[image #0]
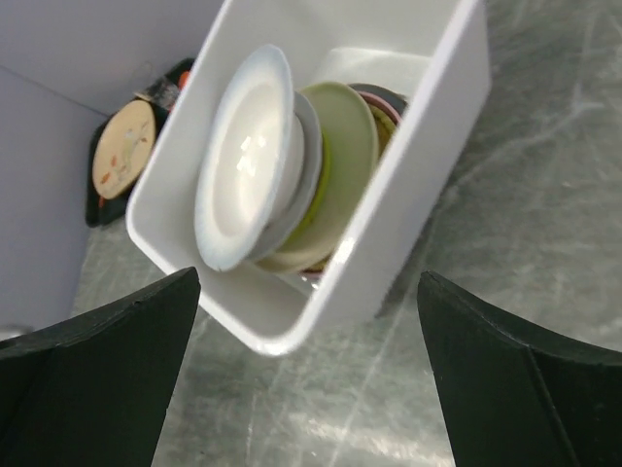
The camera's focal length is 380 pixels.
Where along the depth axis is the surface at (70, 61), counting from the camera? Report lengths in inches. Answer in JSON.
{"value_in": 27.9}
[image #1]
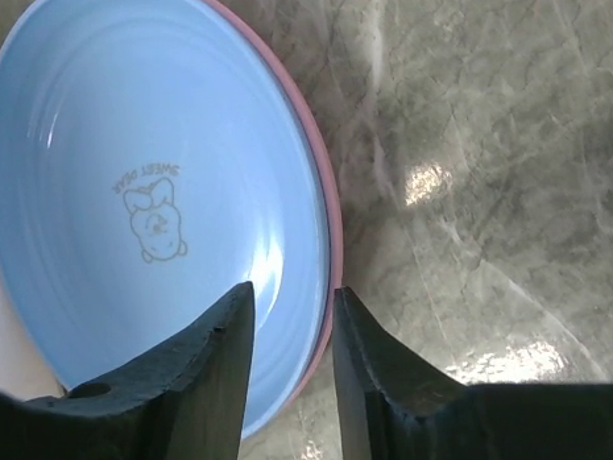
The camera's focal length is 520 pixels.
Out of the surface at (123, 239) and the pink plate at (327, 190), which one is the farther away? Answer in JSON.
{"value": "surface at (123, 239)"}
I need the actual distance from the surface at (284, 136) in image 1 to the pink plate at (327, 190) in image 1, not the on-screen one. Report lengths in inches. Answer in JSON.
{"value_in": 1.2}
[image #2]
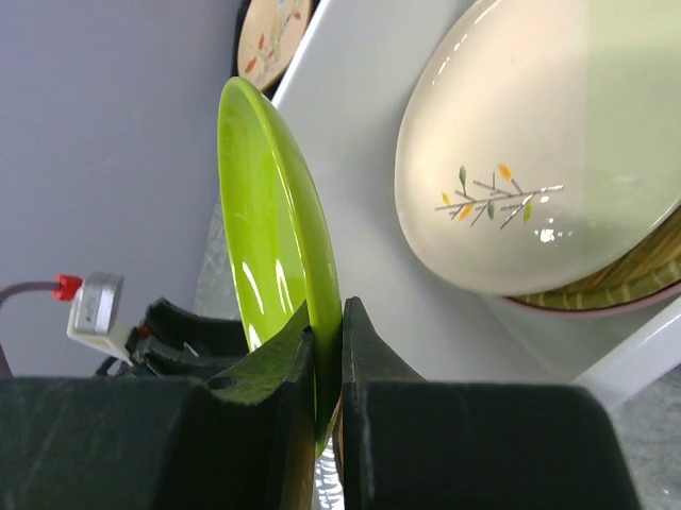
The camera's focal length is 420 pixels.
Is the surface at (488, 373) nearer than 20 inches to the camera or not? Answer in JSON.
{"value": true}
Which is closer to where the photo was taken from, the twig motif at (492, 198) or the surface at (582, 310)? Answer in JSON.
{"value": "surface at (582, 310)"}
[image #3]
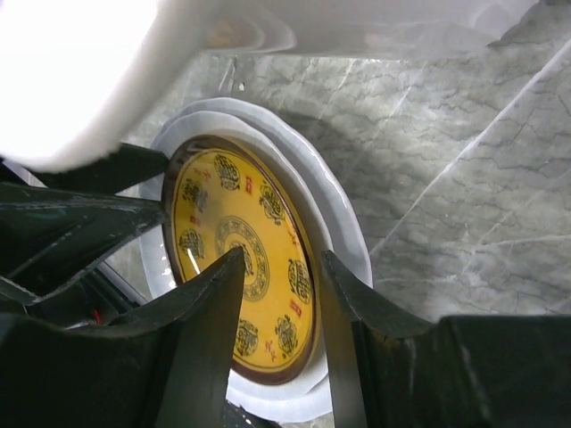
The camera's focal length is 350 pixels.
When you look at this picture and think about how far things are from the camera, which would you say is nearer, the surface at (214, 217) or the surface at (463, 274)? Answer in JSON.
{"value": "surface at (463, 274)"}
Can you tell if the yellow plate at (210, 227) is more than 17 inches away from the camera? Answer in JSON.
{"value": false}
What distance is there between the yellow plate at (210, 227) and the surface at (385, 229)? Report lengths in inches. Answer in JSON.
{"value_in": 4.5}
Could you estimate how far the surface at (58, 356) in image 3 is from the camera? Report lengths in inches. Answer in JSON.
{"value_in": 1.5}
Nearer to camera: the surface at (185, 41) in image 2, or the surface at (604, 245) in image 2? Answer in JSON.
{"value": "surface at (604, 245) in image 2"}
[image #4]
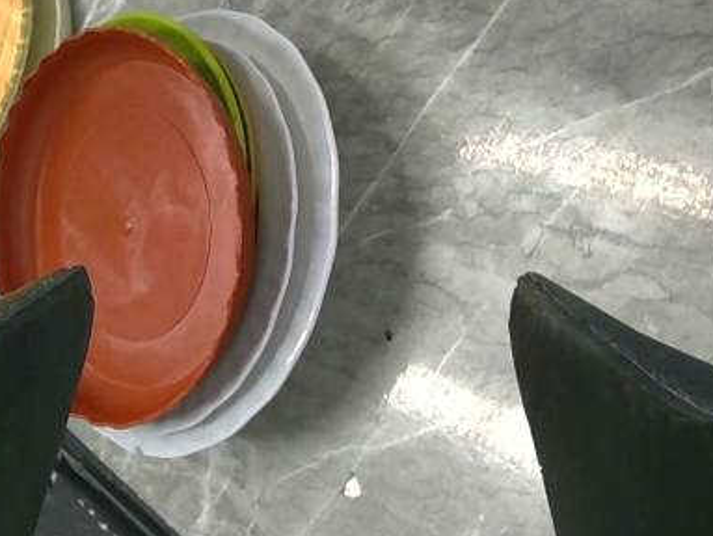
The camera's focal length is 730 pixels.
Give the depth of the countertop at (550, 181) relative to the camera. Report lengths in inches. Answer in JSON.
{"value_in": 10.7}
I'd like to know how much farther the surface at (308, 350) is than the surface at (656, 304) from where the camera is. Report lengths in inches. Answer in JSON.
{"value_in": 3.5}
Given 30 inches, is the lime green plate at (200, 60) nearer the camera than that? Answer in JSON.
{"value": true}
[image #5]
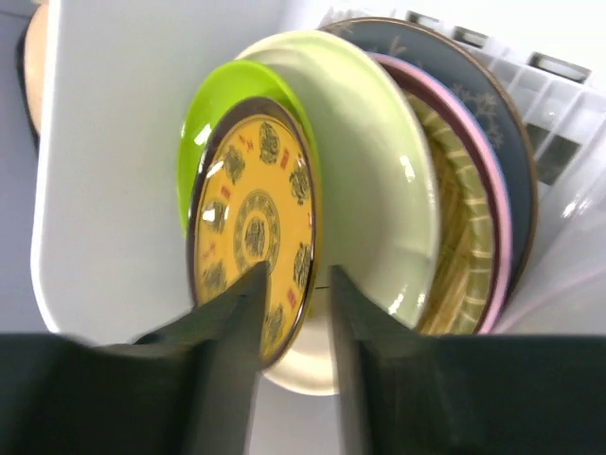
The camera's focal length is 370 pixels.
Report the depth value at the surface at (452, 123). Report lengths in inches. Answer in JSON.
{"value_in": 6.5}
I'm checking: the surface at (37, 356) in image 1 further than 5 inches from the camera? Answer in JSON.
{"value": true}
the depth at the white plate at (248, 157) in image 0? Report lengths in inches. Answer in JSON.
{"value_in": 16.7}
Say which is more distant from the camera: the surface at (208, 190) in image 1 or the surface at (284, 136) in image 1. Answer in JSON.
{"value": "surface at (208, 190) in image 1"}
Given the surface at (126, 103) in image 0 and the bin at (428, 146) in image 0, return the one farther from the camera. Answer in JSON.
{"value": "surface at (126, 103) in image 0"}
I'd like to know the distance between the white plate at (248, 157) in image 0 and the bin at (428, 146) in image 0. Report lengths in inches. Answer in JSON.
{"value_in": 8.2}
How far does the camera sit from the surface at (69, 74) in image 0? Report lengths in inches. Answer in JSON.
{"value_in": 29.2}
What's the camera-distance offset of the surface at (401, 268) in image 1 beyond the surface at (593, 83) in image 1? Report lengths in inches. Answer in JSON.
{"value_in": 1.7}
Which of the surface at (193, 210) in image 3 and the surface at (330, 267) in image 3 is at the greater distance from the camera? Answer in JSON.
{"value": "surface at (193, 210) in image 3"}
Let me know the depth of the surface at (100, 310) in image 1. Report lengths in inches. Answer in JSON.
{"value_in": 10.8}
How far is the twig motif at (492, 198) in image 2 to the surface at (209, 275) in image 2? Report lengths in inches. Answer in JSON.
{"value_in": 24.1}
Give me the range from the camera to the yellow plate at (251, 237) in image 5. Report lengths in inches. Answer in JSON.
{"value_in": 8.4}
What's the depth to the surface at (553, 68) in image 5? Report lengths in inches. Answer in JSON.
{"value_in": 7.3}
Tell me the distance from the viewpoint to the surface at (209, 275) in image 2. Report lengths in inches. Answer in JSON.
{"value_in": 30.1}
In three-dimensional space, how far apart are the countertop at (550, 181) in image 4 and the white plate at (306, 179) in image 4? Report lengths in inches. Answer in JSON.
{"value_in": 3.6}
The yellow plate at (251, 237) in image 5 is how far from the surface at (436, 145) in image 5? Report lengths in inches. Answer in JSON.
{"value_in": 4.4}
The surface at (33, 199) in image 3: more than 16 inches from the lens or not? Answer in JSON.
{"value": false}
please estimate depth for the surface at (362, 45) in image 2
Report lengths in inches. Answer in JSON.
{"value_in": 11.8}
